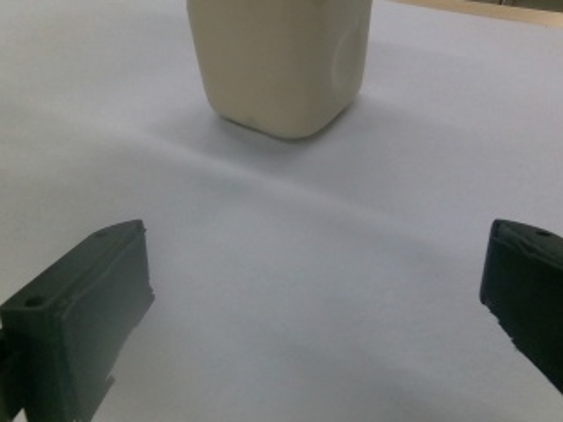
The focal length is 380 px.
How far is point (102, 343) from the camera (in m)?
0.071
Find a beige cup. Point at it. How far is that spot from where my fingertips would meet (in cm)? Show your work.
Where the fingertips would meet: at (311, 232), depth: about 11.2 cm
Beige cup: at (280, 48), depth: about 17.8 cm
Forward = object depth - fingertip depth = 17.8 - 11.2 = 6.6 cm
Right of the fingertips: about -0.9 cm
Down from the fingertips: about -8.2 cm
Straight-line distance = sqrt(forward^2 + right^2 + down^2) = sqrt(6.6^2 + (-0.9)^2 + (-8.2)^2) = 10.6 cm
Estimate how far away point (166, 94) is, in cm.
27.1
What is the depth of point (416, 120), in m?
0.232
